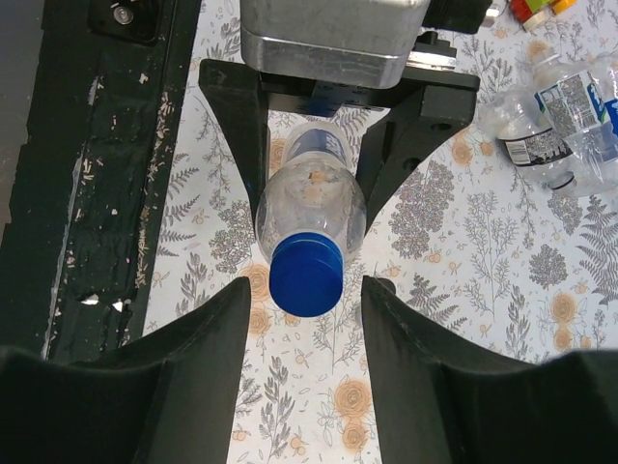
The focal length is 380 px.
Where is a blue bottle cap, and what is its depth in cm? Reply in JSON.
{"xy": [307, 260], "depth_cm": 14.4}
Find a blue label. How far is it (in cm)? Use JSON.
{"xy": [316, 139], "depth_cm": 25.5}
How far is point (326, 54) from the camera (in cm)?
8.8
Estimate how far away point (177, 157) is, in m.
0.410
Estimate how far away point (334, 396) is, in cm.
42.5
